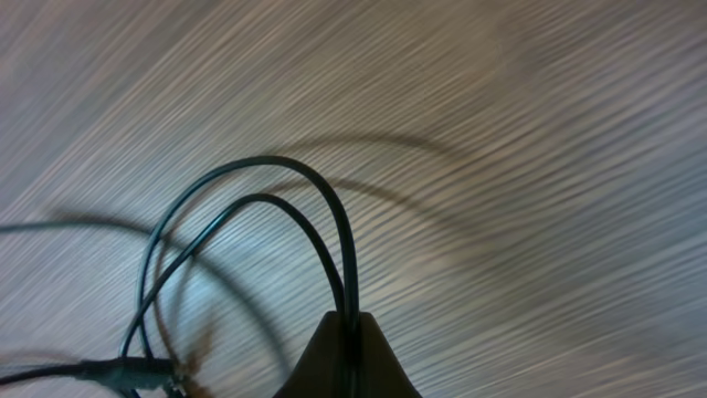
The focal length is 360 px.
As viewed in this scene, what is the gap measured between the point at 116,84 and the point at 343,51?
0.117 m

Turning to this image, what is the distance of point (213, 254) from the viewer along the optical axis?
0.165 metres

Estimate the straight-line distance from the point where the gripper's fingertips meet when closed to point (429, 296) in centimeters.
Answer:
5.4

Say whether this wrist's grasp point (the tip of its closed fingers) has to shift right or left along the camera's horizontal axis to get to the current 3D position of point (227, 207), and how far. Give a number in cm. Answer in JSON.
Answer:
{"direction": "left", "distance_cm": 5.5}

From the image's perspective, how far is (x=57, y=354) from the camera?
19.8 cm

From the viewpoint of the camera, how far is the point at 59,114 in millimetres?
187

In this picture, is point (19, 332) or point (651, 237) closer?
point (651, 237)

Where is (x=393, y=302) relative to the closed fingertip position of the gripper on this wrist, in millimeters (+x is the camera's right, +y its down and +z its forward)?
(18, 7, 48)

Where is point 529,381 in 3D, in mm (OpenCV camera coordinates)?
(66, 68, 131)

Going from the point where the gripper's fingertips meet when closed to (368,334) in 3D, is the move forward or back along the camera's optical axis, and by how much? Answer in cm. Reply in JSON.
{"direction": "back", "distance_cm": 1.8}

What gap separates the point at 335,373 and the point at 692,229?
0.126 m

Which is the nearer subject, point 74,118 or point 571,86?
point 571,86

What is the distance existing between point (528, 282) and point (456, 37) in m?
0.093

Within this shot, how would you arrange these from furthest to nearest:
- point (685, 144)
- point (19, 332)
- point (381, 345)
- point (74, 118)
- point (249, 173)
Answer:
point (19, 332) → point (74, 118) → point (249, 173) → point (685, 144) → point (381, 345)

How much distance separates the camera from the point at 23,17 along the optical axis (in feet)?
0.623

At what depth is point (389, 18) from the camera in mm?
137

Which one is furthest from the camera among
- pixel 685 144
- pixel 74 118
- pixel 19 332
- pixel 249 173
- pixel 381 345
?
pixel 19 332

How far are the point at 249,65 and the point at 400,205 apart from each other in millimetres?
89

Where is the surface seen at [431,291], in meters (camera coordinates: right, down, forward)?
(0.032, 0.036, 0.139)

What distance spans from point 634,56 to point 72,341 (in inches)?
11.25

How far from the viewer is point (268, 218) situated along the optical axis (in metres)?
0.156

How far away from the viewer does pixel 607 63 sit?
119mm

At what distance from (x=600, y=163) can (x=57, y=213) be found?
25.4cm

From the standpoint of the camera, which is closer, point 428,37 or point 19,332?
point 428,37

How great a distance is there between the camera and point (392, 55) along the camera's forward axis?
0.452 feet

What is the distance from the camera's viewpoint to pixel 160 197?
0.564 ft

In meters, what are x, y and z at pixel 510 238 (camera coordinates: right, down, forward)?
(0.059, 0.015, 0.130)
